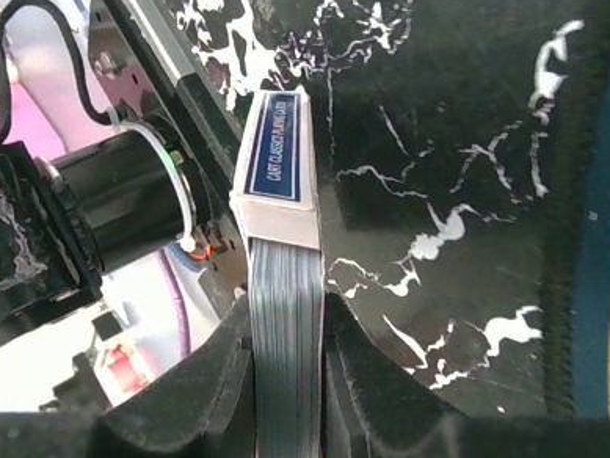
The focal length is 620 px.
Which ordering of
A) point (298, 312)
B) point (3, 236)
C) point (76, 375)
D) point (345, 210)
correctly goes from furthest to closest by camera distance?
point (76, 375) → point (3, 236) → point (345, 210) → point (298, 312)

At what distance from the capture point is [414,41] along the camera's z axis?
157 millimetres

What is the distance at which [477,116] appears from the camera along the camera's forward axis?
150mm

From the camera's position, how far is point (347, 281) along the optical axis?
0.239 m

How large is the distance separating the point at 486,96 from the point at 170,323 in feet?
1.354

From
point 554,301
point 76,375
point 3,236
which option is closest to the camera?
point 554,301

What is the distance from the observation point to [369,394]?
86 millimetres

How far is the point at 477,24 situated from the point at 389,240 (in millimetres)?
83

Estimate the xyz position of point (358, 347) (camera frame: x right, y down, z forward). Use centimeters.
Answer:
(0.9, 2.0, 10.7)

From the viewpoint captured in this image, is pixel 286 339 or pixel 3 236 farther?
pixel 3 236

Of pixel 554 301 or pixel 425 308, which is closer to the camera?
pixel 554 301

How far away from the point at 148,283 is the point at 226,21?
1.072 feet

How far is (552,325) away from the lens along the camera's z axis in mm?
156

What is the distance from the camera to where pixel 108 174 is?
0.943 feet

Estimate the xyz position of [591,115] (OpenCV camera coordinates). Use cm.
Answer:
(5.7, -2.2, 12.1)

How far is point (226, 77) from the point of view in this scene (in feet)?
0.810

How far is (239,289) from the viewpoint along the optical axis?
321 mm

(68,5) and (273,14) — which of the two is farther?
(68,5)

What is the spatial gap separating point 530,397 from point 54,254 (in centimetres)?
19.7

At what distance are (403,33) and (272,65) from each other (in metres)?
0.068

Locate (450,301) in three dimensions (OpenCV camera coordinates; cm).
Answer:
(4.5, 2.3, 19.1)

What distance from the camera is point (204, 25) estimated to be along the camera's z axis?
24.4cm

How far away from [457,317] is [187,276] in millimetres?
254
